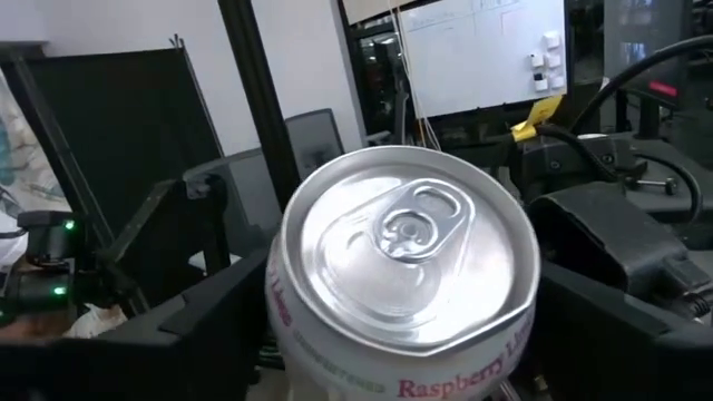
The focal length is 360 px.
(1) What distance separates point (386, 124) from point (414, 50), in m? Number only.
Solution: 0.718
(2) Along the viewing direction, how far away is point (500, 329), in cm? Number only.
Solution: 7.1
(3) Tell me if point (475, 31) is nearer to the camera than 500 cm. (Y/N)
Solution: Y.
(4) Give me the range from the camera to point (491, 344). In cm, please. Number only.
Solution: 7.1
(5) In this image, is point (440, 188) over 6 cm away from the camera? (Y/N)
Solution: Y.
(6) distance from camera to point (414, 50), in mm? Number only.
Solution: 3113
